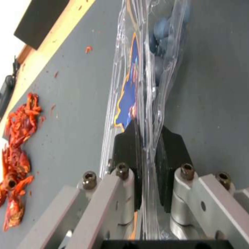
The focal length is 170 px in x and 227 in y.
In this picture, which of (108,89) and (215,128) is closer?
(215,128)

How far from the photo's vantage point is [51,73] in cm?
44.8

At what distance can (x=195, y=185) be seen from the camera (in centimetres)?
8.0

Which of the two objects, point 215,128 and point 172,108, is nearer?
point 215,128

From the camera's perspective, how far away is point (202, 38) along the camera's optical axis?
0.167 metres

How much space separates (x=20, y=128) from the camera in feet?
1.398

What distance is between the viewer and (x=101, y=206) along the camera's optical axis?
69 mm

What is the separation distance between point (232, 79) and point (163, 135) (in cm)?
7.6

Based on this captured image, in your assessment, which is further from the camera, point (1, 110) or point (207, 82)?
point (1, 110)

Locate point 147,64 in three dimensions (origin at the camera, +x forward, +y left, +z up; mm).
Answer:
(131, -19, 36)

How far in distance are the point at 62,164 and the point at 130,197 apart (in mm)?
227

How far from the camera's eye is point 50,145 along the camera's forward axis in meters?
0.340

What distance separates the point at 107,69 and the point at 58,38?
0.301m

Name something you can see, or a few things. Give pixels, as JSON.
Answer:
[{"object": "lid", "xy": [127, 93]}]

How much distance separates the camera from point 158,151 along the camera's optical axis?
0.375 ft

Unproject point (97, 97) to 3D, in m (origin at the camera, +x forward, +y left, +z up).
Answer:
(0.272, 0.043, 0.033)

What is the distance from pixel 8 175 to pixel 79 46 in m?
0.260

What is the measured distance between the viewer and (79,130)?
28.2cm
